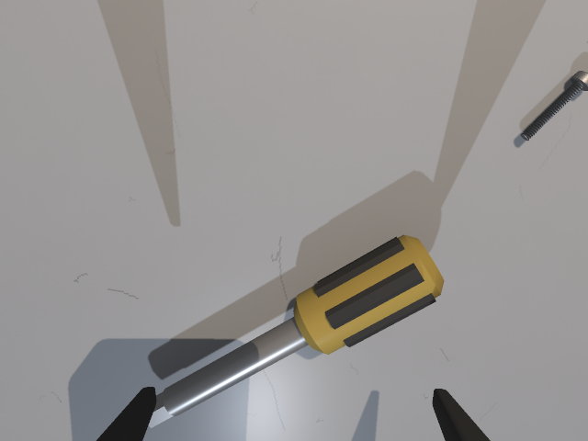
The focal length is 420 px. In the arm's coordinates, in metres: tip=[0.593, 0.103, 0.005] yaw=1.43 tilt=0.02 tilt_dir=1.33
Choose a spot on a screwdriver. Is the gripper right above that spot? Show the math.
Screwdriver: pixel (322, 320)
Where the gripper would land: (292, 347)
Offset right in the picture ≈ 0.008 m
Offset up in the picture ≈ 0.013 m
Picture right, in the arm's axes = (cos(yaw), sin(yaw)) = (cos(1.43), sin(1.43)) = (0.140, 0.990)
Picture up, in the arm's axes = (-sin(yaw), cos(yaw)) = (-0.990, 0.140)
Move = offset right · picture right + offset up · picture up = 0.008 · (0.140, 0.990) + 0.013 · (-0.990, 0.140) = (-0.012, 0.010) m
New position = tip + move = (0.593, 0.103) + (-0.012, 0.010) = (0.581, 0.113) m
Distance to move = √((-0.012)² + 0.010²) = 0.016 m
Lined up (within 0.02 m)? 0.016 < 0.02, so yes
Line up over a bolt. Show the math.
Bolt: pixel (559, 104)
Where the gripper would land: (292, 347)
Offset right in the picture ≈ 0.075 m
Offset up in the picture ≈ 0.072 m
Picture right, in the arm's axes = (cos(yaw), sin(yaw)) = (cos(1.43), sin(1.43)) = (0.140, 0.990)
Picture up, in the arm's axes = (-sin(yaw), cos(yaw)) = (-0.990, 0.140)
Move = offset right · picture right + offset up · picture up = 0.075 · (0.140, 0.990) + 0.072 · (-0.990, 0.140) = (-0.061, 0.084) m
New position = tip + move = (0.593, 0.103) + (-0.061, 0.084) = (0.532, 0.187) m
Distance to move = √((-0.061)² + 0.084²) = 0.104 m
Lined up already (within 0.02 m)? 0.104 ≥ 0.02, so no
